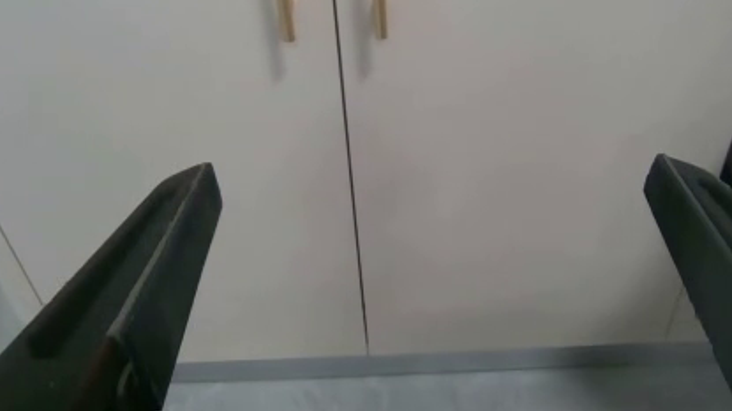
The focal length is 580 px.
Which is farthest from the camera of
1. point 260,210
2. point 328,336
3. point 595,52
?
point 328,336

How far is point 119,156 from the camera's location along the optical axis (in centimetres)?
53.4

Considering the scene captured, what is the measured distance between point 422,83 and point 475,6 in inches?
3.02

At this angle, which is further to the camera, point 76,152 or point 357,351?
point 357,351

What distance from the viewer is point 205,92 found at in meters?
0.496

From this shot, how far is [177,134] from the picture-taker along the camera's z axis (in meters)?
0.521

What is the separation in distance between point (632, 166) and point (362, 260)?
283mm

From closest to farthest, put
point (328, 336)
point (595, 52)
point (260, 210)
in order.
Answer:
point (595, 52) → point (260, 210) → point (328, 336)

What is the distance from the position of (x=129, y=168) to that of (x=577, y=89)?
408 millimetres

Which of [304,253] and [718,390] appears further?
[718,390]

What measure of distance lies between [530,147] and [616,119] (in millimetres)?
80

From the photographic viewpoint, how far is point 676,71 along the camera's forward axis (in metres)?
0.482

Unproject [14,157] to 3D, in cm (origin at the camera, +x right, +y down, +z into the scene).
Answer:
(-31.6, -4.3, 53.5)

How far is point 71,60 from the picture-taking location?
0.481 metres

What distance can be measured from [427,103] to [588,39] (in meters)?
0.142

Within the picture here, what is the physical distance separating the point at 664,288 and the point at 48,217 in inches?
25.70

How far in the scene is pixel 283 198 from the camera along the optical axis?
0.562 m

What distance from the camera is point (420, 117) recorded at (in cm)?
51.0

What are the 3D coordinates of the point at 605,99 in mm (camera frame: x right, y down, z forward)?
(211, -93, 498)

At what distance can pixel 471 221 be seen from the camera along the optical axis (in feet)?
1.901

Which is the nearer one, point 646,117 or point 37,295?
point 646,117

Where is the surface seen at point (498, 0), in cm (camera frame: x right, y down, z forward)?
(10.4, -16.1, 44.8)

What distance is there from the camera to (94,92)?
0.498m
